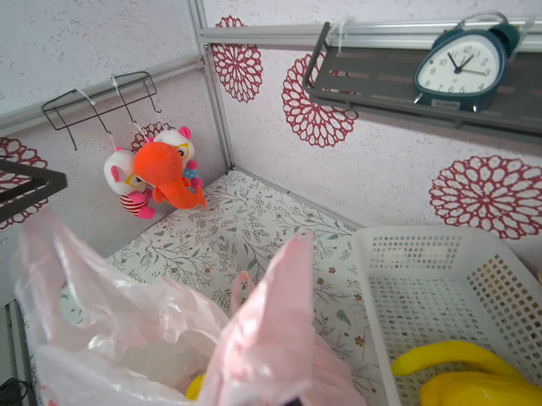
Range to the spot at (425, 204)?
52.1 cm
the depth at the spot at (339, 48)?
42.0 cm
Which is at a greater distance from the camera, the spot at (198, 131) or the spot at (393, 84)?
The spot at (198, 131)
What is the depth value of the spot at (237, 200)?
75.6 cm
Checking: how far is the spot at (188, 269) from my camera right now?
57.9 cm
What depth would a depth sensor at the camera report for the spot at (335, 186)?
65.8 cm
